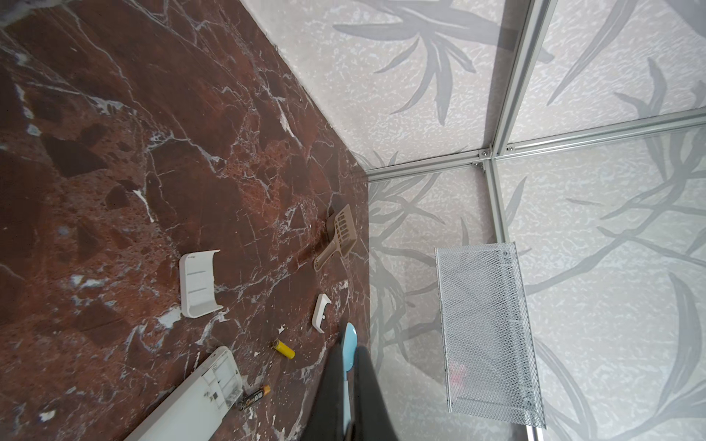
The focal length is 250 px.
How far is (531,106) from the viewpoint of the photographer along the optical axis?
0.576m

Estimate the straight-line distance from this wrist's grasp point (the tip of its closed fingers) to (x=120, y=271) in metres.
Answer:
0.194

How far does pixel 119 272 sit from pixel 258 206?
0.160 m

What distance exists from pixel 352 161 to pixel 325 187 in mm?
200

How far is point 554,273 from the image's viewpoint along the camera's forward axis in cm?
62.3

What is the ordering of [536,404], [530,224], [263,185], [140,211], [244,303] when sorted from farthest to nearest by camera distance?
[530,224]
[536,404]
[263,185]
[244,303]
[140,211]

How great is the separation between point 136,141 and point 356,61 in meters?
0.389

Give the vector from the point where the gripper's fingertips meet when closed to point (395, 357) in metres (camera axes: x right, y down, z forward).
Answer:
(0.126, 0.319, 0.614)

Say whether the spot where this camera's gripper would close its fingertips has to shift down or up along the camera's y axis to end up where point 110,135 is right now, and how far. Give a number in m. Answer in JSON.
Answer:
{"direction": "up", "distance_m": 0.110}

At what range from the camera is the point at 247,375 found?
0.938 ft

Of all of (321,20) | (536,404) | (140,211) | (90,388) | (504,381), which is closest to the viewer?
(90,388)

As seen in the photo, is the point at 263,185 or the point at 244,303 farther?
the point at 263,185

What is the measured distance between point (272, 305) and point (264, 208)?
0.401 ft

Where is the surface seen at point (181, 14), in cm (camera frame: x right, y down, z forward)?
(-17.1, -19.3, 24.8)

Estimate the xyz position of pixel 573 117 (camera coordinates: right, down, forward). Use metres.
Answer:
(0.544, -0.235, 0.605)

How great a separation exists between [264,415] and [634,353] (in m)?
0.760

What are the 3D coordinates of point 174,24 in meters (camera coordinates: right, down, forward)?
(-0.172, -0.178, 0.241)

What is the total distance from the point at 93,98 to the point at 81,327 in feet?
0.490

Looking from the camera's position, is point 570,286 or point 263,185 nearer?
point 263,185

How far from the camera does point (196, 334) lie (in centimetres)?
23.4

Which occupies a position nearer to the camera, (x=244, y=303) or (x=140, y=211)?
(x=140, y=211)

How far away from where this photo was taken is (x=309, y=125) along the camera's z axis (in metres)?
0.472

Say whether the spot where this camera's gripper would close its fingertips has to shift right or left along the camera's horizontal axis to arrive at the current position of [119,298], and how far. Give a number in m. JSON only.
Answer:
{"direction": "left", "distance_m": 0.171}

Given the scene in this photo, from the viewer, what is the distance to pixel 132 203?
0.640ft

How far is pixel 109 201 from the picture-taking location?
0.596 ft

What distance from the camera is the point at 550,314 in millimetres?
607

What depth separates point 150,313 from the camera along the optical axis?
0.200 metres
